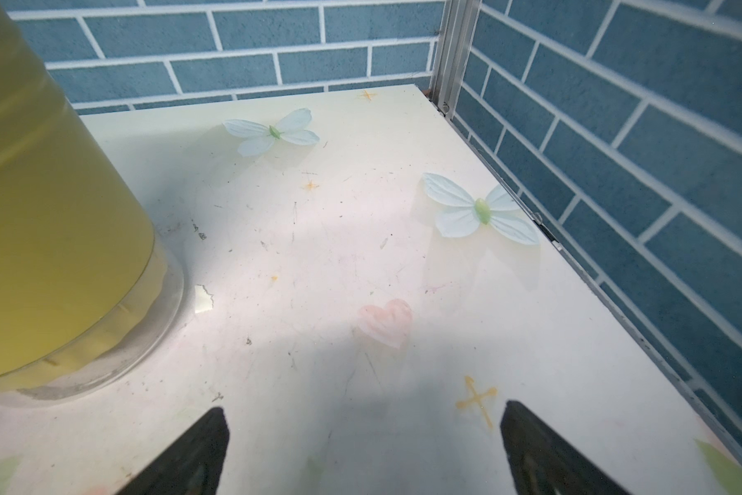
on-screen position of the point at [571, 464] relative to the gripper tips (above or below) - below
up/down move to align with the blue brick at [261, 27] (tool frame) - 16.4 centimeters up
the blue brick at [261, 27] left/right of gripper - left
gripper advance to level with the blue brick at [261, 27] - 34.1 centimeters
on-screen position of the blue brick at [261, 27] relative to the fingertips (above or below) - above
